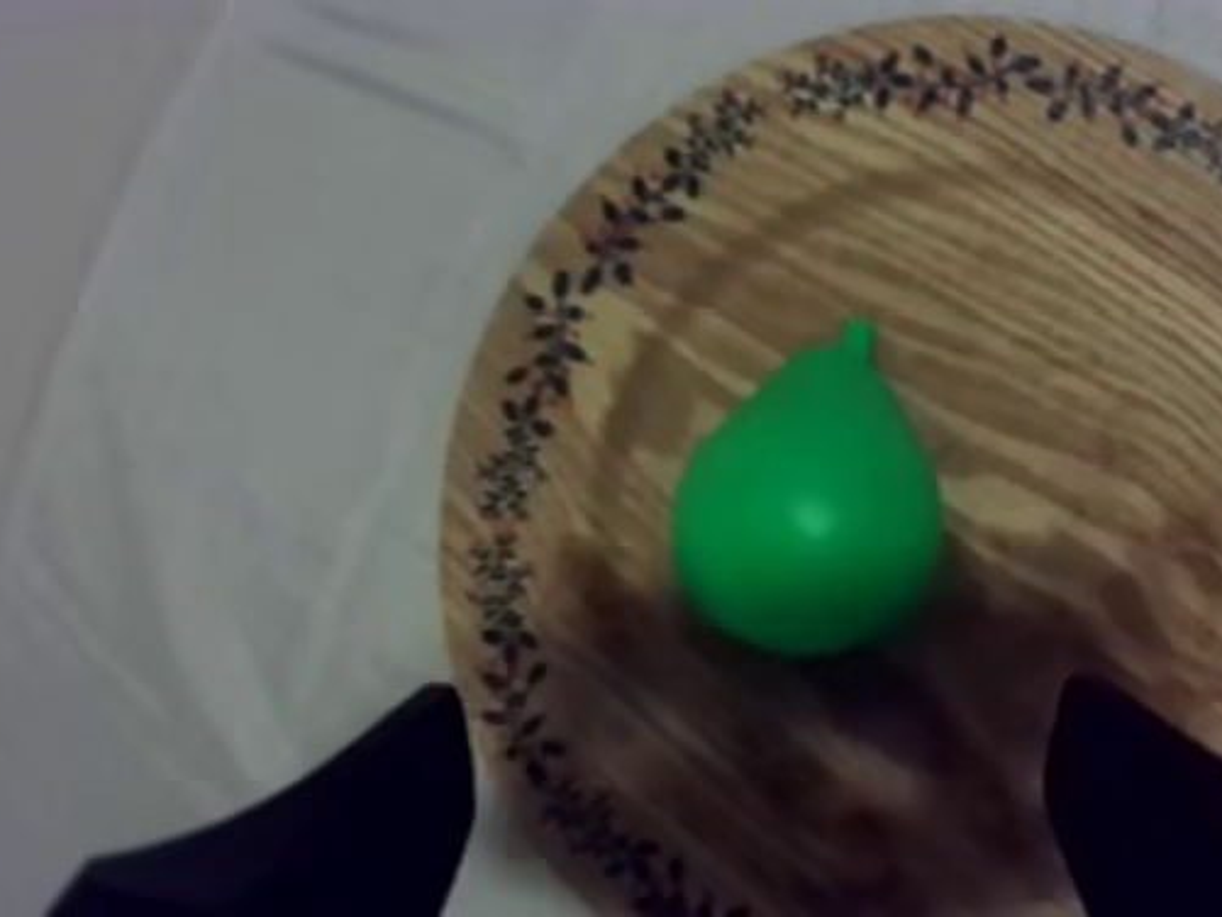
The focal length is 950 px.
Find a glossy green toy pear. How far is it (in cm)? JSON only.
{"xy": [806, 508], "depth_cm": 23.5}
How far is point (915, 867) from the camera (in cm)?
27.3
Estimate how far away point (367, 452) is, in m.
0.33
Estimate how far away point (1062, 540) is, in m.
0.27
